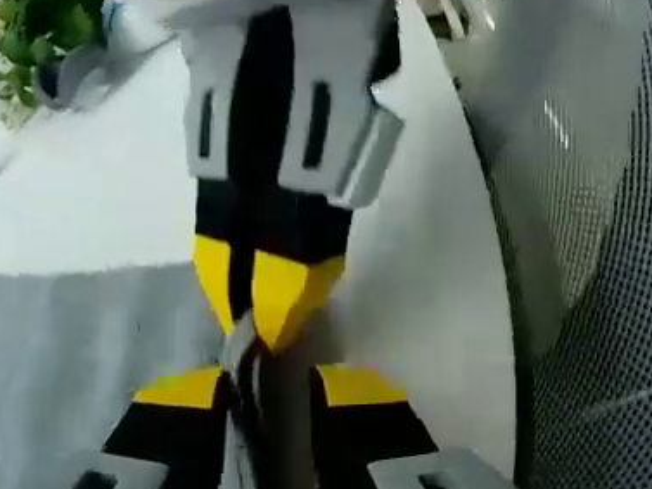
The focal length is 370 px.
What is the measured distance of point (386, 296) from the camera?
0.543 feet

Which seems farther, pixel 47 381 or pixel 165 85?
pixel 165 85

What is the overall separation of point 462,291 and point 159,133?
291mm

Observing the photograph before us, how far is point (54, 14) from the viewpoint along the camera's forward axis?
363 millimetres

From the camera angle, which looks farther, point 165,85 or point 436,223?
point 165,85

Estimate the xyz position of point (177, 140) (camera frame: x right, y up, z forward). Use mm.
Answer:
(-129, 89, 290)

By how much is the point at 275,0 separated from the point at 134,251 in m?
0.19

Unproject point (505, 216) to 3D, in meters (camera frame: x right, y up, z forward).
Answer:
(0.099, 0.013, 0.182)

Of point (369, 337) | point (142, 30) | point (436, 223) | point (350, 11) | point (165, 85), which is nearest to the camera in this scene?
point (350, 11)

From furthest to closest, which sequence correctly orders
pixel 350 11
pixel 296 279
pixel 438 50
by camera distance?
1. pixel 438 50
2. pixel 296 279
3. pixel 350 11

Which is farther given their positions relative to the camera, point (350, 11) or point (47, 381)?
point (47, 381)

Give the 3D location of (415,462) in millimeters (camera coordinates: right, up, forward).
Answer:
(19, -44, 63)

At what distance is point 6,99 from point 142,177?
498 millimetres

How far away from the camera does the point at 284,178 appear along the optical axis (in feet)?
0.36

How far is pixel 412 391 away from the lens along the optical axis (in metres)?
0.14

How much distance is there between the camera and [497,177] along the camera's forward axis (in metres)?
0.20

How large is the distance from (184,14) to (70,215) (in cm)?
25.6

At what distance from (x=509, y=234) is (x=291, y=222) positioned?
127mm

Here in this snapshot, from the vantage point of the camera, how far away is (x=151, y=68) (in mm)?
437

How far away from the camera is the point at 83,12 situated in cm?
36.8

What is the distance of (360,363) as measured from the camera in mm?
149

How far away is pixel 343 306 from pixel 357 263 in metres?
0.02

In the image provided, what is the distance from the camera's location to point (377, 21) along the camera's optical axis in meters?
0.09
